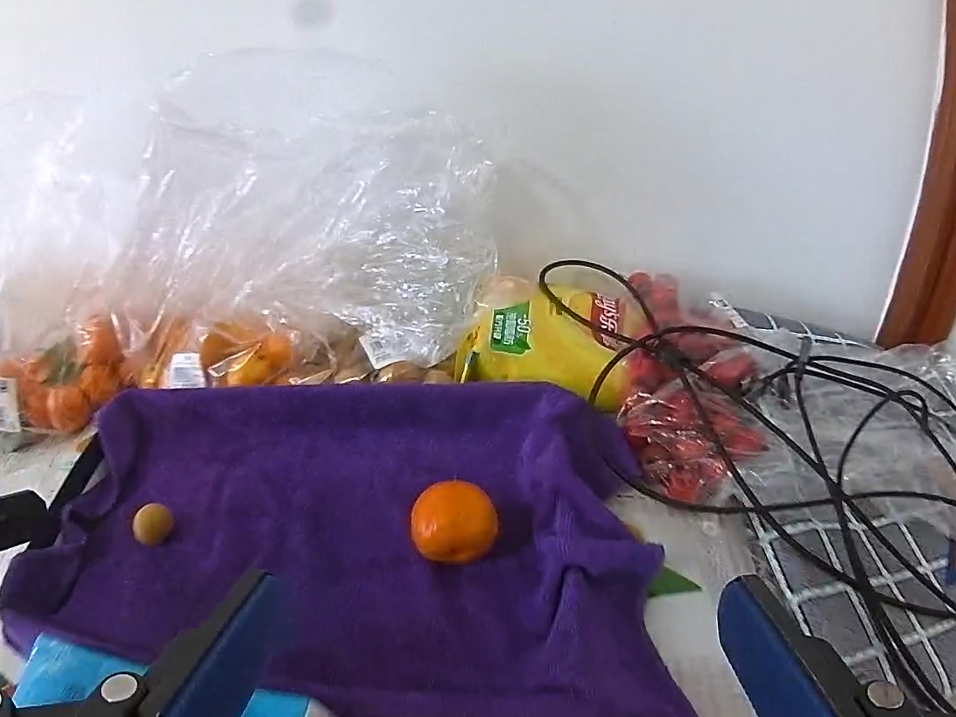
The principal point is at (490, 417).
Query: Report the vector from the camera to the orange mandarin as three numbers in centimetres, with axes x right, y down, z forward.
Result: (-2.3, 4.6, 26.0)
